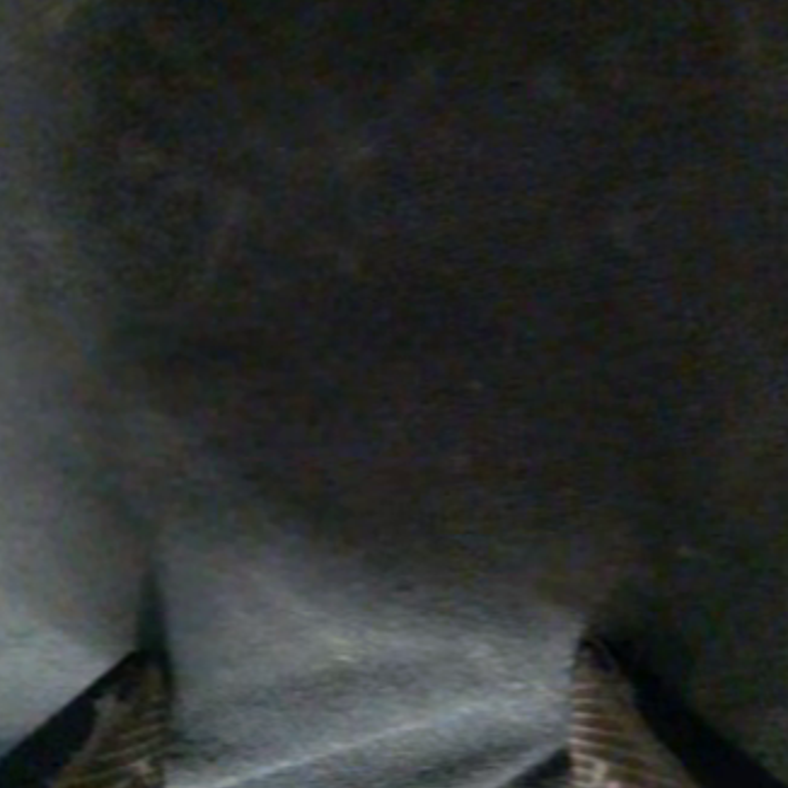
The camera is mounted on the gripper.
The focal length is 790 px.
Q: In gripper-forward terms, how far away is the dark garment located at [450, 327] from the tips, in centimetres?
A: 1.3
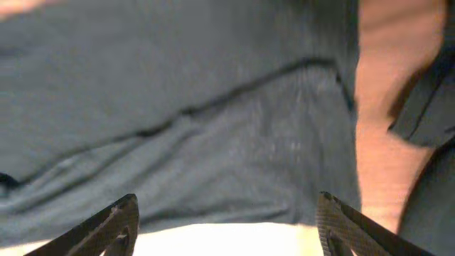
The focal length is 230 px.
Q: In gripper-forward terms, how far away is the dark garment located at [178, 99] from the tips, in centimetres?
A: 13.7
